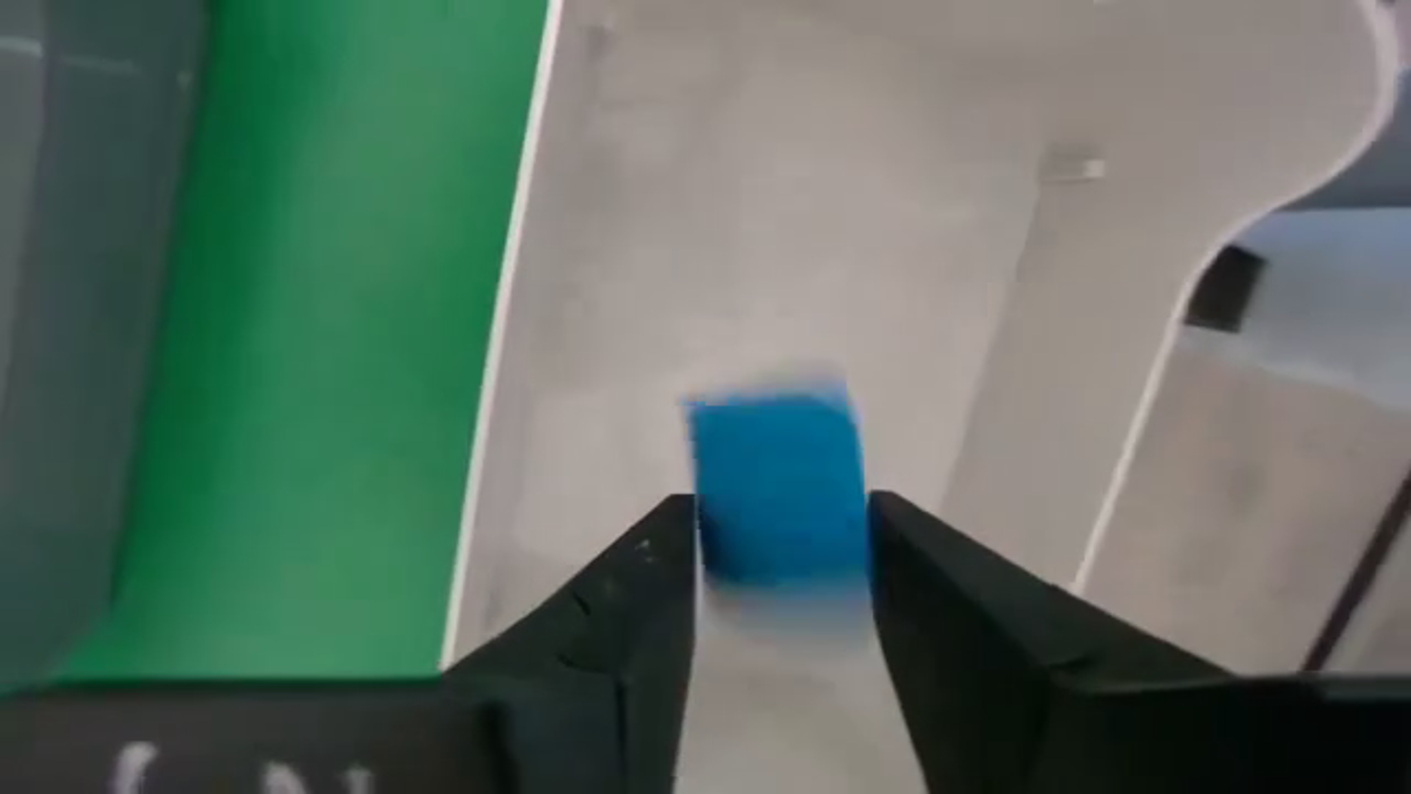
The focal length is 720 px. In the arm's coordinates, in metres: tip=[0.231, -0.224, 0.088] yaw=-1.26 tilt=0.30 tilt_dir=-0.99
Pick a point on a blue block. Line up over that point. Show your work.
Blue block: pixel (770, 477)
Where the gripper would land: (777, 528)
Gap right in the image ≈ -0.006 m
Gap up in the image ≈ 0.012 m
Image right, in the arm's axes = (cos(yaw), sin(yaw)) = (cos(-1.26), sin(-1.26)) = (0.306, -0.952)
Image up, in the arm's axes = (-sin(yaw), cos(yaw)) = (0.952, 0.306)
Move = gap right × image right + gap up × image up = -0.006 × (0.306, -0.952) + 0.012 × (0.952, 0.306) = (0.010, 0.009) m
Target = tip + move = (0.231, -0.224) + (0.010, 0.009) = (0.241, -0.215) m
Distance to move = √(0.010² + 0.009²) = 0.013 m
Lined up already (within 0.02 m)? 0.013 < 0.02, so yes
